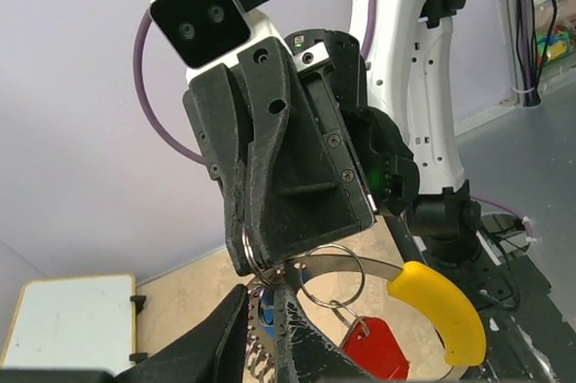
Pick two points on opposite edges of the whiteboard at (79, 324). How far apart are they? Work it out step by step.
Physical size ≈ 21.3 cm
Edge pixels: (11, 324), (134, 324)
Apparent size = 134 - 11 = 123 px
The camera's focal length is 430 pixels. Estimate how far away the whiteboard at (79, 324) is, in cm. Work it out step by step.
Distance = focal length · physical size / apparent size = 430 · 21.3 / 123 = 74.5 cm
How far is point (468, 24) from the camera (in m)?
0.71
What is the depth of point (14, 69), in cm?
67.0
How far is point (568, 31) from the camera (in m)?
0.81
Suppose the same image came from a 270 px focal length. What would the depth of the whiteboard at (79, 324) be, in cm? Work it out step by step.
Distance = focal length · physical size / apparent size = 270 · 21.3 / 123 = 46.8 cm
